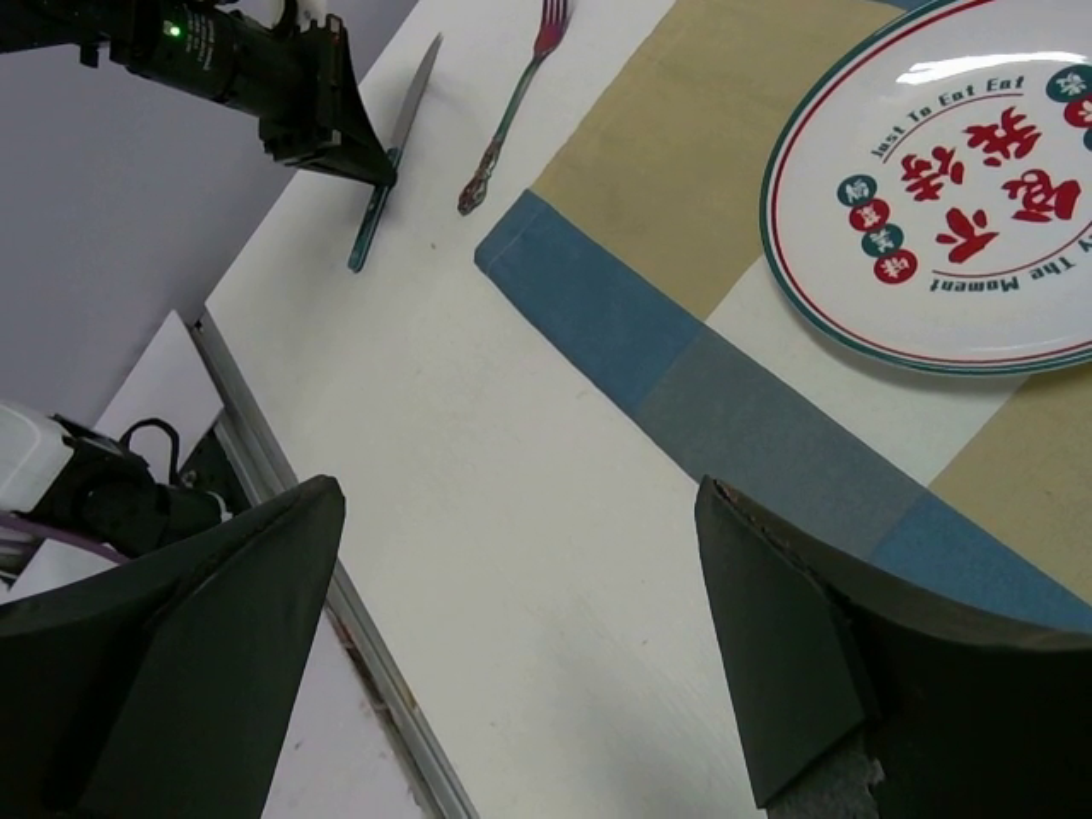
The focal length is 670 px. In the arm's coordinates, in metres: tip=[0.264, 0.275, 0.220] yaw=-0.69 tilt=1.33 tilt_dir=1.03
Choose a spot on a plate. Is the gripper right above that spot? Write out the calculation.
Plate: at (927, 188)
Where the gripper would land: (768, 603)
Offset right in the picture ≈ 0.102 m
Offset up in the picture ≈ 0.187 m
Picture right, in the arm's axes = (cos(yaw), sin(yaw)) = (cos(-0.69), sin(-0.69)) = (0.771, -0.637)
Picture up, in the arm's axes = (-sin(yaw), cos(yaw)) = (0.637, 0.771)
Move = offset right × picture right + offset up × picture up = 0.102 × (0.771, -0.637) + 0.187 × (0.637, 0.771) = (0.198, 0.079) m
New position = tip + move = (0.264, 0.275) + (0.198, 0.079) = (0.462, 0.354) m
Length of the move = √(0.198² + 0.079²) = 0.213 m
Lined up (within 0.02 m)? 0.213 ≥ 0.02, so no
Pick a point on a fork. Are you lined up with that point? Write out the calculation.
Fork: at (475, 186)
Where the gripper would land: (768, 603)
Offset right in the picture ≈ -0.181 m
Offset up in the picture ≈ 0.321 m
Picture right, in the arm's axes = (cos(yaw), sin(yaw)) = (cos(-0.69), sin(-0.69)) = (0.771, -0.637)
Picture up, in the arm's axes = (-sin(yaw), cos(yaw)) = (0.637, 0.771)
Move = offset right × picture right + offset up × picture up = -0.181 × (0.771, -0.637) + 0.321 × (0.637, 0.771) = (0.065, 0.363) m
New position = tip + move = (0.264, 0.275) + (0.065, 0.363) = (0.329, 0.638) m
Length of the move = √(0.065² + 0.363²) = 0.369 m
Lined up (within 0.02 m)? 0.369 ≥ 0.02, so no
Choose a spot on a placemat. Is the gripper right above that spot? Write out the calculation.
Placemat: at (949, 482)
Where the gripper would land: (768, 603)
Offset right in the picture ≈ 0.082 m
Offset up in the picture ≈ 0.043 m
Picture right, in the arm's axes = (cos(yaw), sin(yaw)) = (cos(-0.69), sin(-0.69)) = (0.771, -0.637)
Picture up, in the arm's axes = (-sin(yaw), cos(yaw)) = (0.637, 0.771)
Move = offset right × picture right + offset up × picture up = 0.082 × (0.771, -0.637) + 0.043 × (0.637, 0.771) = (0.091, -0.019) m
New position = tip + move = (0.264, 0.275) + (0.091, -0.019) = (0.355, 0.256) m
Length of the move = √(0.091² + (-0.019)²) = 0.093 m
Lined up (within 0.02 m)? 0.093 ≥ 0.02, so no
